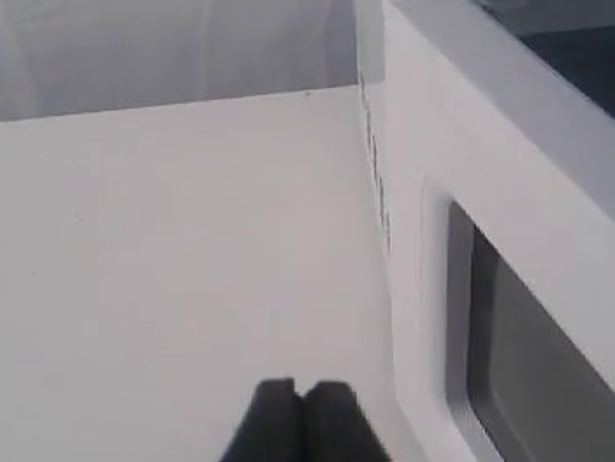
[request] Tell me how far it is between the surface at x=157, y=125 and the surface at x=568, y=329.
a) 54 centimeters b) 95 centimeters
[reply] a) 54 centimeters
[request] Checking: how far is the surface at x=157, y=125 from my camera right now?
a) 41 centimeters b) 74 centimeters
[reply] b) 74 centimeters
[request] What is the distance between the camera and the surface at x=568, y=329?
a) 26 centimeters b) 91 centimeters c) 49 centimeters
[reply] a) 26 centimeters
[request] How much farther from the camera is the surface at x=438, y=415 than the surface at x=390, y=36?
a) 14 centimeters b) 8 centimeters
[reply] b) 8 centimeters
